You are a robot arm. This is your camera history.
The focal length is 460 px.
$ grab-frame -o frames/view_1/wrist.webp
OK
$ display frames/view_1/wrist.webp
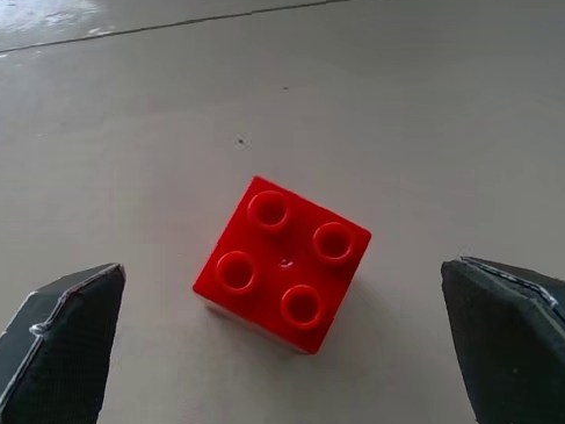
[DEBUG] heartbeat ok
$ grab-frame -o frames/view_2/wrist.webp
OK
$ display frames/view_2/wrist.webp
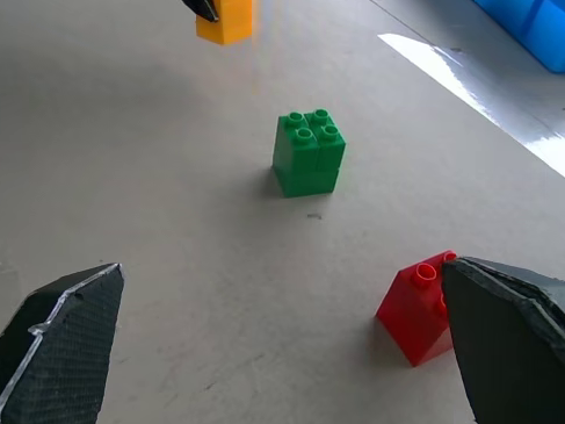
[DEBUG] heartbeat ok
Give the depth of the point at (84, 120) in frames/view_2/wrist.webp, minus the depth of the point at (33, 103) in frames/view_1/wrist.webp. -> 15.1 cm
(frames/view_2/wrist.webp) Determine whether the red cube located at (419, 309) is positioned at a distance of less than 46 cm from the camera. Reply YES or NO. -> YES
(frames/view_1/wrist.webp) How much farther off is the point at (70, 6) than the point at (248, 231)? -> 5.0 cm
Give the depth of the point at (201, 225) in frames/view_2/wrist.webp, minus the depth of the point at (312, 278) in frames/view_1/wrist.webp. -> 14.2 cm
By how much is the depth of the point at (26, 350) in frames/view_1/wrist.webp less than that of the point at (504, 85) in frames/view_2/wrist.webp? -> 31.4 cm
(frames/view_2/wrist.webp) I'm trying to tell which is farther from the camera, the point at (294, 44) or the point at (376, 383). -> the point at (294, 44)
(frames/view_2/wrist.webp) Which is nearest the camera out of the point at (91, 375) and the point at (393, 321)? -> the point at (91, 375)
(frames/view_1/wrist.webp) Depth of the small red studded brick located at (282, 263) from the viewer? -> 10.6 cm
